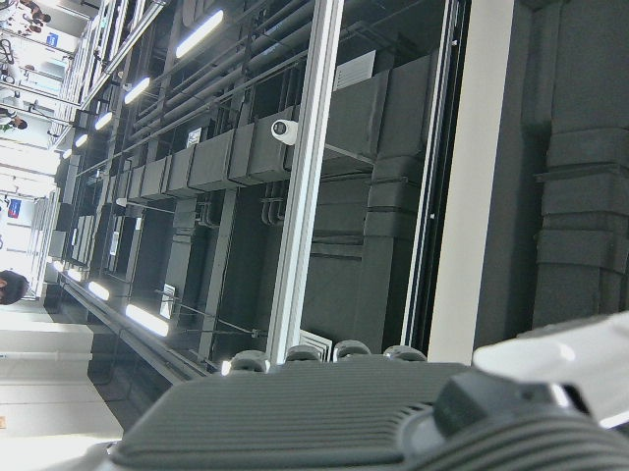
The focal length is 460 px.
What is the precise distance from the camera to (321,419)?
0.307ft

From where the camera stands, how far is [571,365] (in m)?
0.08

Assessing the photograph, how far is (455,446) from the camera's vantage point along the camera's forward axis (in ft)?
0.24

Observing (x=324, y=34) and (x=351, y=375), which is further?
(x=324, y=34)

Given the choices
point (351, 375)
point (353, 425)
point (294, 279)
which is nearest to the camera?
point (353, 425)

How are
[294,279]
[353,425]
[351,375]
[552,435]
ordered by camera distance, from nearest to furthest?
1. [552,435]
2. [353,425]
3. [351,375]
4. [294,279]

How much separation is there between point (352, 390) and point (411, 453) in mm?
26

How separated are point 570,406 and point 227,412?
6.5 centimetres

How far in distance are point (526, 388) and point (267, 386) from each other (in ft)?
0.18

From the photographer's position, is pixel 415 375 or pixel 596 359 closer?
pixel 596 359

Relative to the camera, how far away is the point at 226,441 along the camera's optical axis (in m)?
0.09

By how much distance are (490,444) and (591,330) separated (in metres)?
0.03

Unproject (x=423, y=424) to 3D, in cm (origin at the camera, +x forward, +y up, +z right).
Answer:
(8.7, -3.5, 2.0)

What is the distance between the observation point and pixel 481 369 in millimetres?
86

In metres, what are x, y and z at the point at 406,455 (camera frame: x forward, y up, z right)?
(0.080, -0.038, 0.016)

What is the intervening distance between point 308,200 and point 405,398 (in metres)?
0.79

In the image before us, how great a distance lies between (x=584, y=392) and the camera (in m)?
0.08

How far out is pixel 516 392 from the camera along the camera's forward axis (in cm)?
7.8

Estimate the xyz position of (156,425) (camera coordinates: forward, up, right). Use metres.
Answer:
(0.092, -0.038, -0.032)

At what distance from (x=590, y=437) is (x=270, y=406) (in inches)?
2.36

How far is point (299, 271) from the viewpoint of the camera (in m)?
0.86

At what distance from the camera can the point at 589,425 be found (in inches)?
2.78

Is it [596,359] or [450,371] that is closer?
[596,359]
